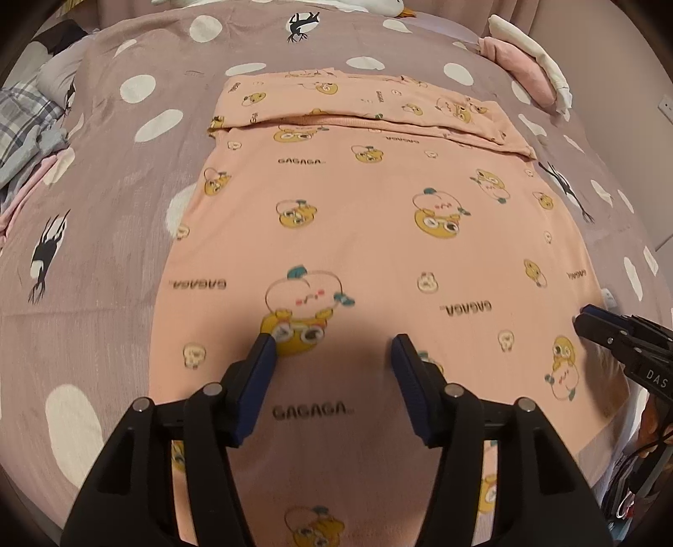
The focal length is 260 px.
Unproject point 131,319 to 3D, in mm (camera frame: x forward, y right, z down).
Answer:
(113, -119, 25)

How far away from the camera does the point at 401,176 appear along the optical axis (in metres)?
0.183

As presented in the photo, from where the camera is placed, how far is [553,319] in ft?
0.446

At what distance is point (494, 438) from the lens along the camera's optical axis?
6.1 cm

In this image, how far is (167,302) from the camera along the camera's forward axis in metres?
0.118

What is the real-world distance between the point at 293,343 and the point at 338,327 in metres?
0.023

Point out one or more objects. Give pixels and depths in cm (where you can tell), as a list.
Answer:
- mauve dotted bedspread (105, 235)
- peach garment (378, 235): 15.2 cm

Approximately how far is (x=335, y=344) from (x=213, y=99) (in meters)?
0.324

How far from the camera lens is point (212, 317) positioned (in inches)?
4.63

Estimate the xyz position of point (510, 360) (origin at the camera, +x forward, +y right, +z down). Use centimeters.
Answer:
(12.0, 10.1, 5.0)

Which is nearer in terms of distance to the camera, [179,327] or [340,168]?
[179,327]

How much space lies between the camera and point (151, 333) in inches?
4.38

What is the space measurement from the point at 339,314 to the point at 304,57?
44.6 cm

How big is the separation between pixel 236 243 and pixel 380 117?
0.187 meters

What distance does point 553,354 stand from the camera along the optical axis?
0.122m

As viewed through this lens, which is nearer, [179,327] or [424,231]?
[179,327]

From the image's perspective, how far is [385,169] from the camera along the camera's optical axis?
0.607 ft
